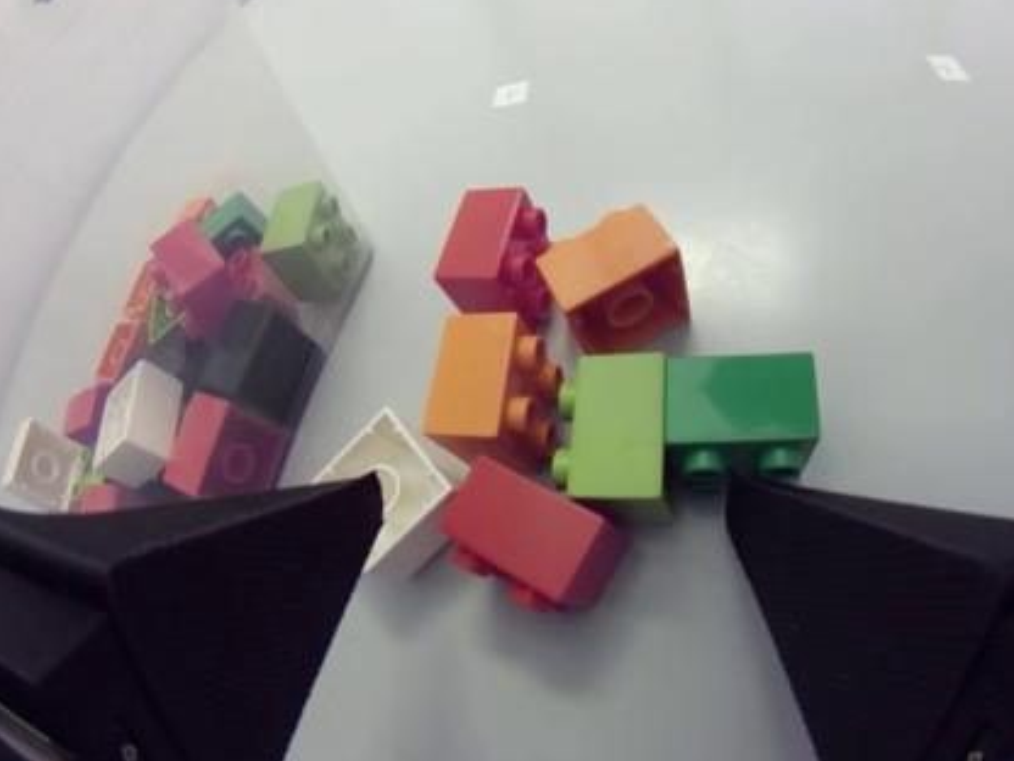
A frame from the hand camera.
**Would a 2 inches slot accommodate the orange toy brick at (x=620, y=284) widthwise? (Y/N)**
Y

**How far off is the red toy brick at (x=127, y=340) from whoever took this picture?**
The red toy brick at (x=127, y=340) sits about 4.1 inches away.

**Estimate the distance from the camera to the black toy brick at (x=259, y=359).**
Depth: 6.0 inches.

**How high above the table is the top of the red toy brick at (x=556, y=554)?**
Its top is 1.2 inches up.

